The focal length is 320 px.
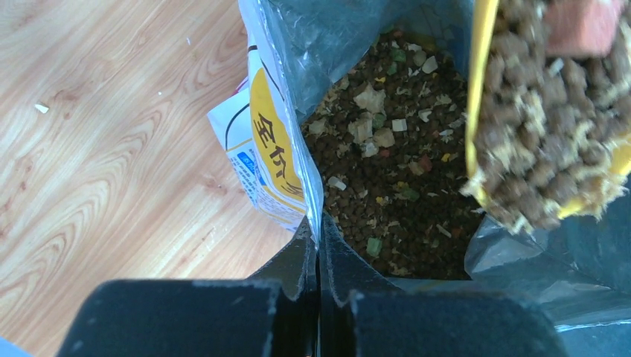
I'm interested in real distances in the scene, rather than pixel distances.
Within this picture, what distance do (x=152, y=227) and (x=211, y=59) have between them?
0.676 ft

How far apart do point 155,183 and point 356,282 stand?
355 mm

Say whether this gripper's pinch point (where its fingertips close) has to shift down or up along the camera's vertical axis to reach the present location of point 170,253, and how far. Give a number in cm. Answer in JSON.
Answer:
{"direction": "down", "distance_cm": 7.1}

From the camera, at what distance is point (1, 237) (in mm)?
366

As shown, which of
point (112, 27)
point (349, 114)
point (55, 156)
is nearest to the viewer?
point (349, 114)

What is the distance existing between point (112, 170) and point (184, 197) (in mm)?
83

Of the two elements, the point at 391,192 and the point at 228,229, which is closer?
the point at 391,192

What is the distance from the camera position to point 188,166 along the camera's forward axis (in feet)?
1.209

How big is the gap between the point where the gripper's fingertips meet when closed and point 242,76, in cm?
25.8

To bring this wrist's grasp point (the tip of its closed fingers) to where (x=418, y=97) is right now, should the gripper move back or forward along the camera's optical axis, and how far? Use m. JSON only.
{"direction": "forward", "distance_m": 0.148}

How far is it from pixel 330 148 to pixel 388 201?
0.246 ft

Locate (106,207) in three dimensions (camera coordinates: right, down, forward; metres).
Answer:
(-0.249, 0.030, 0.370)

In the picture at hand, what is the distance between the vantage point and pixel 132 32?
0.333 m

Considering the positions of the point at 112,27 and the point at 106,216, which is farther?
the point at 106,216

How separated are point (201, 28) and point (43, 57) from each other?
16.5 centimetres

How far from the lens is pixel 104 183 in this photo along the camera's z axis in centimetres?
36.4

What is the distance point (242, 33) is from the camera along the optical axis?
13.51 inches

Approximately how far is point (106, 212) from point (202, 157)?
13.1cm

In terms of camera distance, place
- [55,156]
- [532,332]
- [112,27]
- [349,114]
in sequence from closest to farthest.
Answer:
[532,332]
[349,114]
[112,27]
[55,156]

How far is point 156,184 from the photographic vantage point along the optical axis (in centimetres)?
37.0

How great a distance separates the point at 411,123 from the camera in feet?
0.997

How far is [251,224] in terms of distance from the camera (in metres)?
0.391

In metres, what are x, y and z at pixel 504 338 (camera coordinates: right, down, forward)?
(0.018, 0.015, 0.030)

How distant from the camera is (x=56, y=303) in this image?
15.36 inches

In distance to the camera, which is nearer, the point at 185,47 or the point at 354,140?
the point at 354,140

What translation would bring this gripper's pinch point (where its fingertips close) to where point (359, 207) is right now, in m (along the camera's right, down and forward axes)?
(0.038, 0.007, 0.159)

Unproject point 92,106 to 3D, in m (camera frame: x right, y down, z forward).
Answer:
(-0.248, -0.081, 0.345)
